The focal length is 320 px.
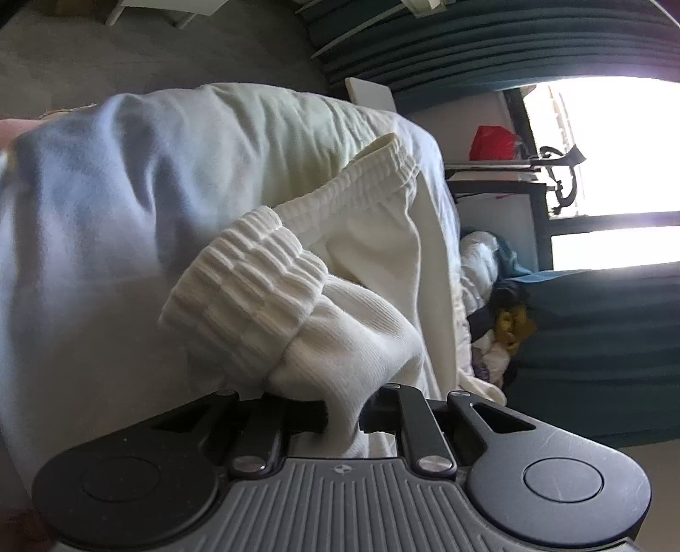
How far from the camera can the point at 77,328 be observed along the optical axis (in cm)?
8.2

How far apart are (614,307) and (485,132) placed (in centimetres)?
115.6

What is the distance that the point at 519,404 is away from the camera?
1708mm

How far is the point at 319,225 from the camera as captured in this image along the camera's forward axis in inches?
9.38

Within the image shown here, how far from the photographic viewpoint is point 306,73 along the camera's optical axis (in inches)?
52.21

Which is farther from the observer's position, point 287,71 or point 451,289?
point 287,71

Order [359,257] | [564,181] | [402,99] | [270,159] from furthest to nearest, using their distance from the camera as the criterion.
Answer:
[402,99] > [564,181] > [359,257] > [270,159]

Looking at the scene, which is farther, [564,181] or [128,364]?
[564,181]

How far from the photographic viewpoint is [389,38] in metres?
1.244

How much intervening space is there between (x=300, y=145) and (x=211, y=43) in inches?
44.04

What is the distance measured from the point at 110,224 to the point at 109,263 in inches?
0.63

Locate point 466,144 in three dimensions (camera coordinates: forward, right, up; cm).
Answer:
(144.6, 63.8, 77.0)

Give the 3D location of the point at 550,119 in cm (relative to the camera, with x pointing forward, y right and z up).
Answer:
(132.3, 117.2, 97.9)

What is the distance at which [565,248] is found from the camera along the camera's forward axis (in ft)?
5.035

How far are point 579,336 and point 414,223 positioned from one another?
1678mm

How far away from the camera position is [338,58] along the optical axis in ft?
4.549

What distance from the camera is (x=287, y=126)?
0.219 metres

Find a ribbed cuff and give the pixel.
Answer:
[251,280]
